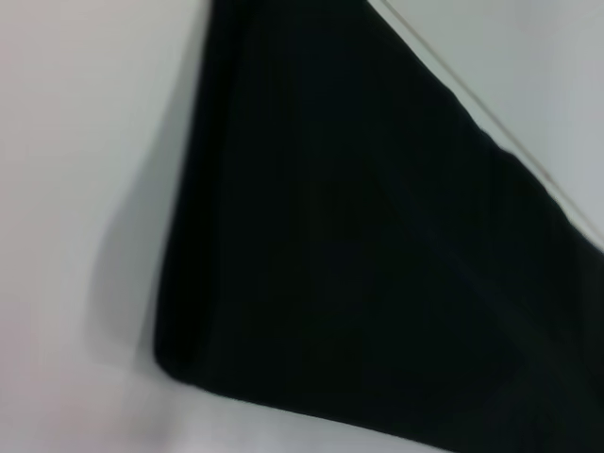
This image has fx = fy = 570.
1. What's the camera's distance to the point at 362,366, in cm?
27.5
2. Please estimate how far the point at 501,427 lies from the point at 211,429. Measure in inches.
9.7
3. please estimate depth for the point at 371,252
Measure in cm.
28.8
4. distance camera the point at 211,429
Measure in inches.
8.1
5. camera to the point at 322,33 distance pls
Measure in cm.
27.3
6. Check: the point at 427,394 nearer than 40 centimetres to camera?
yes
